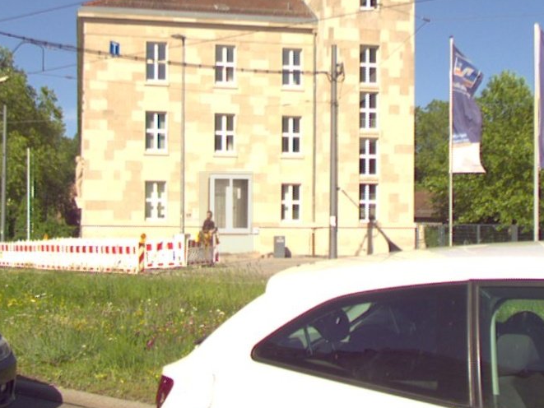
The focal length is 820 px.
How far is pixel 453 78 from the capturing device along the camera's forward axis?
25.1 meters

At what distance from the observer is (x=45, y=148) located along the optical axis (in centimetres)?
7013

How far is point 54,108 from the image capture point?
67.5 meters

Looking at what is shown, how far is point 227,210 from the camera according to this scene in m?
43.0

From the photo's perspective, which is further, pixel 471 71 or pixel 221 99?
pixel 221 99

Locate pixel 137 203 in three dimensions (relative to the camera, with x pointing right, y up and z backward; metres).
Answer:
(-6.92, 0.02, -41.57)

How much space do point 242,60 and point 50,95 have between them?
30889mm

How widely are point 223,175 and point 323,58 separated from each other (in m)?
7.76

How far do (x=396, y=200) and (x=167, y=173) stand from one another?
11.9 metres

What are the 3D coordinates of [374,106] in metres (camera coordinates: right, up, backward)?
(5.28, 4.97, -43.64)

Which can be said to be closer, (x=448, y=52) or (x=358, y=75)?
(x=448, y=52)

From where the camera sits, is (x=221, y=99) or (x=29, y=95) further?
(x=29, y=95)

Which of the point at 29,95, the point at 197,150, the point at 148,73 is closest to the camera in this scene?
the point at 197,150

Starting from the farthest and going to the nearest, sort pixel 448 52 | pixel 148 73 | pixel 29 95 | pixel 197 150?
pixel 29 95 → pixel 148 73 → pixel 197 150 → pixel 448 52

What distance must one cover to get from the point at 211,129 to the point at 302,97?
518 centimetres

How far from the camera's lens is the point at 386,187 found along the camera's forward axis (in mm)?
43215

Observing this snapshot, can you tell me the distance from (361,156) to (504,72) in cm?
2650

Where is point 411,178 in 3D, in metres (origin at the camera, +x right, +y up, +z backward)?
(7.21, 1.27, -43.51)

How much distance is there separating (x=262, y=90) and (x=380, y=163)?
23.6 feet

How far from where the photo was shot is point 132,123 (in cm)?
4169

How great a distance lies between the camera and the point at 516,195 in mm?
67652

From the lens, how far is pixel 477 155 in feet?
83.7

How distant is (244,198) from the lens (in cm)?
4286
